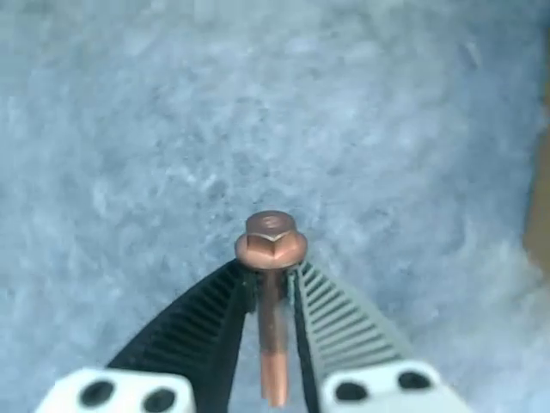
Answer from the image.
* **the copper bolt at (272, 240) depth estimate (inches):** 4.4
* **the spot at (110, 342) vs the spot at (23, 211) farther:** spot at (110, 342)
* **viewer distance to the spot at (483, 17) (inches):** 4.4
